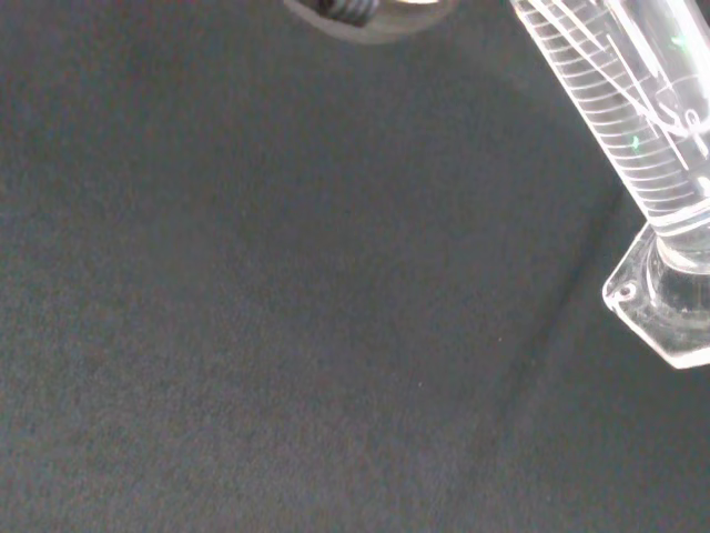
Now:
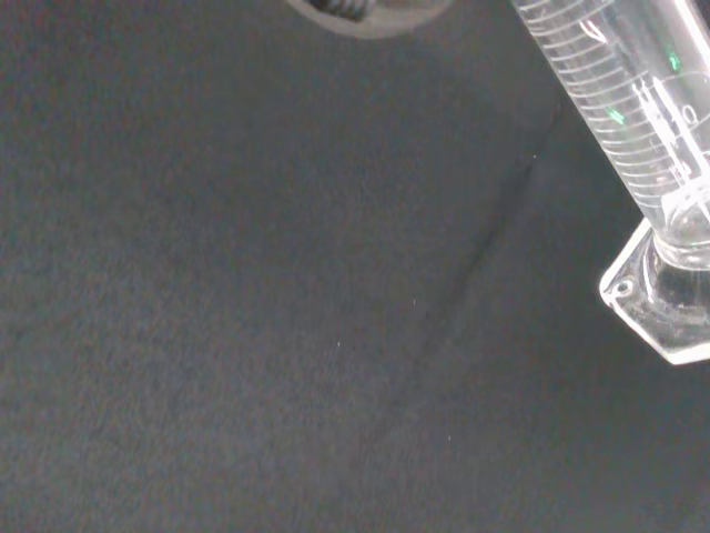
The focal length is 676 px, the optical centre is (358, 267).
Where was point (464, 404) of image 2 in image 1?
[562, 458]
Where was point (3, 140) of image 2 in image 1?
[87, 173]
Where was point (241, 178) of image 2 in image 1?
[315, 208]
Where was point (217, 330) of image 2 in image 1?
[292, 367]
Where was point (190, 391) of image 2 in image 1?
[264, 432]
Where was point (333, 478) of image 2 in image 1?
out of view
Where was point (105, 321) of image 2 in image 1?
[180, 355]
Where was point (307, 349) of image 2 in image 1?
[386, 389]
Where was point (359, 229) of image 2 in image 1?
[438, 260]
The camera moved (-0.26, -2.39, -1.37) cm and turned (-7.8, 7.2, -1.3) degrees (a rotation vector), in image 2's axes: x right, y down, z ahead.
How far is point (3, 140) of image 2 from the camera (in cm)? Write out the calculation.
Same point in image 1: (87, 173)
Lens distortion: small
With the camera's turn undone = (87, 173) rotated by (7.8, -7.2, 1.3) degrees = (-24, 60)
Disparity in y = 60 − 140 = -80 px
Pixels from centre = 60 − 267 = -207 px
Depth = (focal length × move down − pixels from centre × move ahead) / disparity = (676 × (-2.39) − (-207) × (-1.37)) / (-80) = (-1615.64 − 283.59) / (-80) = -1899.23 / (-80) = 23.7 cm
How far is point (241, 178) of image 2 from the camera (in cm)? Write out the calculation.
Same point in image 1: (315, 208)
Lens distortion: small
With the camera's turn undone = (315, 208) rotated by (7.8, -7.2, 1.3) degrees = (229, 110)
Disparity in y = 110 − 178 = -68 px
Pixels from centre = 110 − 267 = -157 px
Depth = (focal length × move down − pixels from centre × move ahead) / disparity = (676 × (-2.39) − (-157) × (-1.37)) / (-68) = (-1615.64 − 215.09) / (-68) = -1830.73 / (-68) = 26.9 cm
